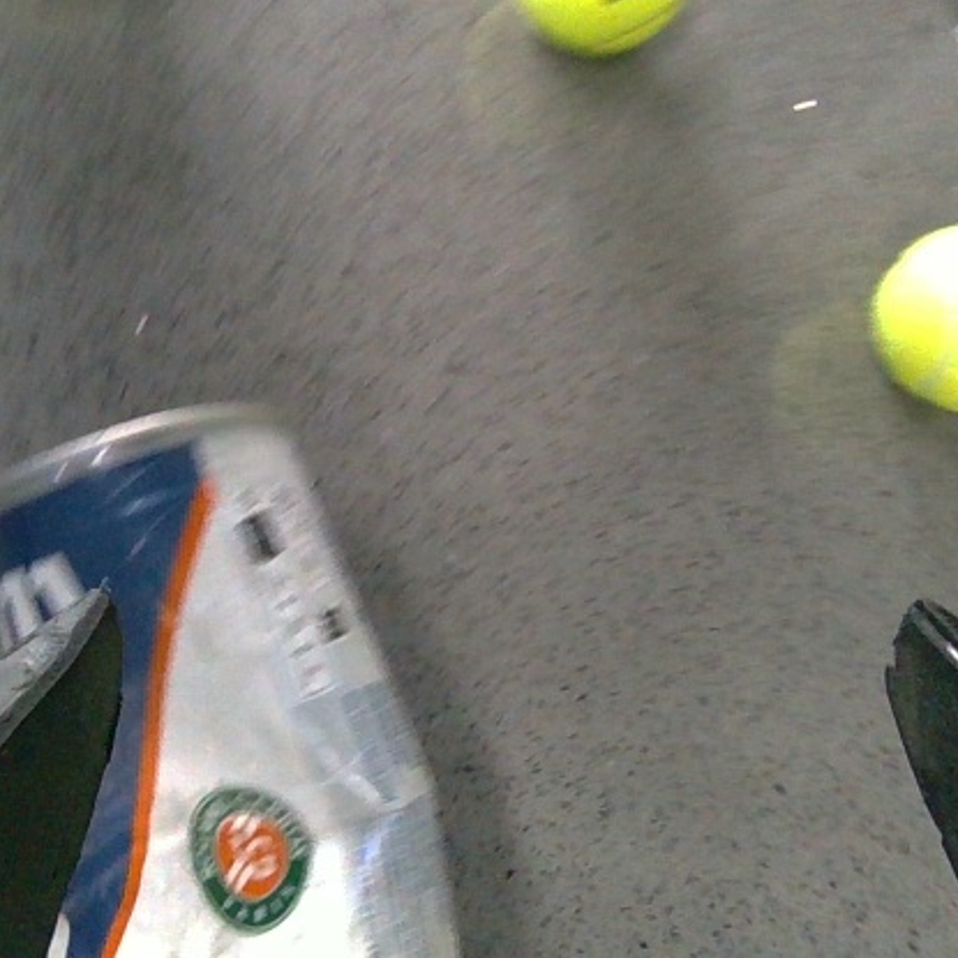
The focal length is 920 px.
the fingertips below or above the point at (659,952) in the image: Above.
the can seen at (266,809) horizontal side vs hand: Left.
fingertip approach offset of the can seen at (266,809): 4.4 centimeters.
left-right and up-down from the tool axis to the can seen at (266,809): Left 3.9 centimeters and down 9.1 centimeters.
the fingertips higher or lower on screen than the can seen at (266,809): Higher.
